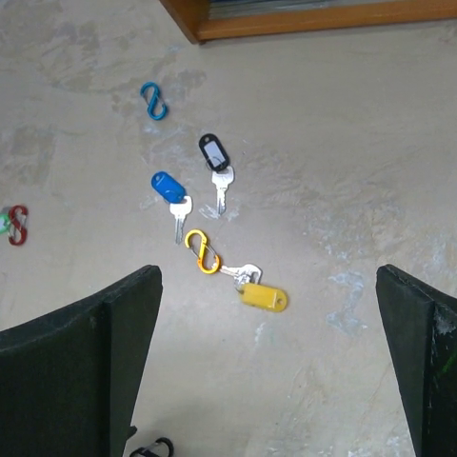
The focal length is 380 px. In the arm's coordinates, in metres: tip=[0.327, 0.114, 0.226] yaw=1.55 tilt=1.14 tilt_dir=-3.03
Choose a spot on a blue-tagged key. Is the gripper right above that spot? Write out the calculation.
Blue-tagged key: at (168, 188)
Going straight down, the gripper lands at: (334, 299)
Error right in the image ≈ -0.174 m
Error up in the image ≈ 0.122 m
Image right, in the arm's axes = (cos(yaw), sin(yaw)) = (cos(1.55), sin(1.55)) = (0.021, 1.000)
Image up, in the arm's axes = (-sin(yaw), cos(yaw)) = (-1.000, 0.021)
Move = error right × image right + error up × image up = -0.174 × (0.021, 1.000) + 0.122 × (-1.000, 0.021) = (-0.126, -0.171) m
Goal = tip + move = (0.327, 0.114) + (-0.126, -0.171) = (0.201, -0.057) m
Length of the move = √((-0.126)² + (-0.171)²) = 0.212 m
Lined up (within 0.02 m)? 0.212 ≥ 0.02, so no
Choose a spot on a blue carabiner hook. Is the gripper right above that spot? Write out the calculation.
Blue carabiner hook: at (149, 85)
Going straight down, the gripper lands at: (334, 299)
Error right in the image ≈ -0.206 m
Error up in the image ≈ 0.255 m
Image right, in the arm's axes = (cos(yaw), sin(yaw)) = (cos(1.55), sin(1.55)) = (0.021, 1.000)
Image up, in the arm's axes = (-sin(yaw), cos(yaw)) = (-1.000, 0.021)
Move = error right × image right + error up × image up = -0.206 × (0.021, 1.000) + 0.255 × (-1.000, 0.021) = (-0.259, -0.201) m
Goal = tip + move = (0.327, 0.114) + (-0.259, -0.201) = (0.068, -0.087) m
Length of the move = √((-0.259)² + (-0.201)²) = 0.328 m
Lined up (within 0.02 m)? 0.328 ≥ 0.02, so no
